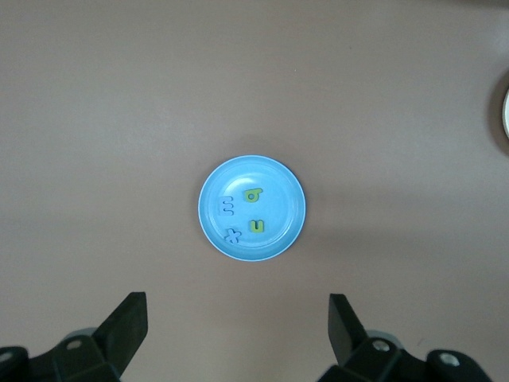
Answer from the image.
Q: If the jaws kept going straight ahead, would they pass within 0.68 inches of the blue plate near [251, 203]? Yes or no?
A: yes
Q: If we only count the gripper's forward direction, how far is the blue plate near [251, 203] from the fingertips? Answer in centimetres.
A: approx. 43.4 centimetres
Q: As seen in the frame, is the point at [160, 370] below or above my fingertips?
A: below
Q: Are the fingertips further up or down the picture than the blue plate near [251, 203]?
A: down
